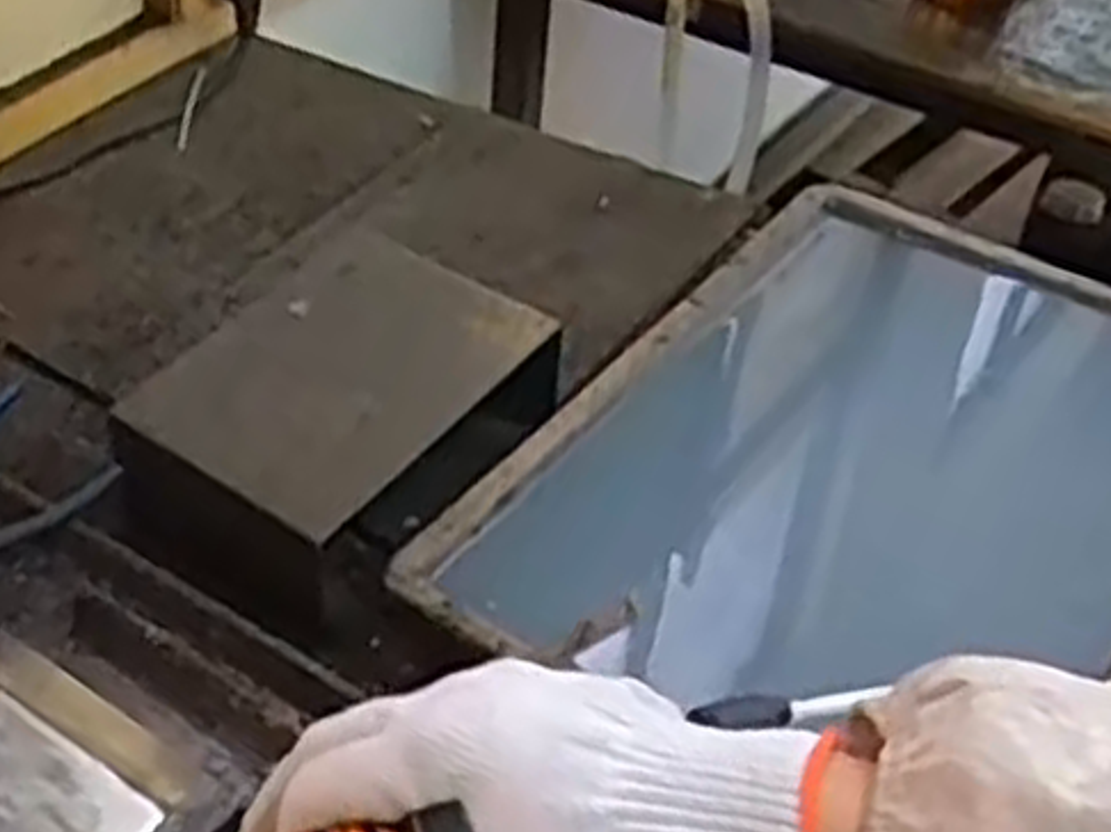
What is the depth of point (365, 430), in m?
0.80
